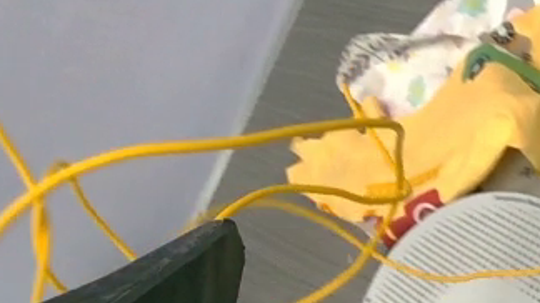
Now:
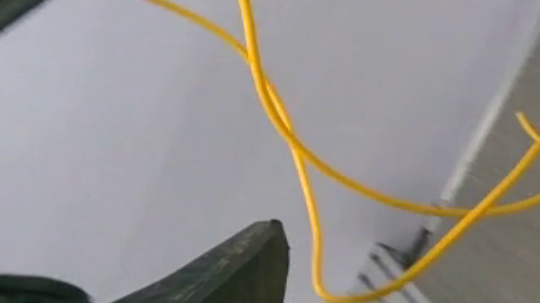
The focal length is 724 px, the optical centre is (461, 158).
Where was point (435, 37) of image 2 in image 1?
[154, 78]
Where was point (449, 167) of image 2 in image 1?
[181, 219]
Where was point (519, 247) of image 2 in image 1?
[266, 295]
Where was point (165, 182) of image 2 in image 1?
out of view
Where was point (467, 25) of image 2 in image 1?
[190, 65]
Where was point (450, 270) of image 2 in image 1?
out of view
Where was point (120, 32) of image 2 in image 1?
out of view
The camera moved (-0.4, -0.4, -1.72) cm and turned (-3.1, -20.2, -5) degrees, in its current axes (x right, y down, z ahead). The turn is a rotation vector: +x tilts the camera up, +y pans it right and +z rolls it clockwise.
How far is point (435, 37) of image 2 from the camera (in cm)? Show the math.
Same point in image 1: (154, 78)
Lens distortion: small
Without the rotation = (154, 78) rotated by (3.1, 20.2, 5) degrees = (433, 31)
Disparity in y = 31 - 37 = -6 px, too small to triangulate
Depth: about 84.0 cm
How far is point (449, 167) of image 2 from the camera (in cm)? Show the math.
Same point in image 1: (181, 219)
Lens distortion: small
Without the rotation = (181, 219) rotated by (3.1, 20.2, 5) degrees = (447, 164)
Disparity in y = 164 - 167 = -3 px, too small to triangulate
Depth: about 90.6 cm
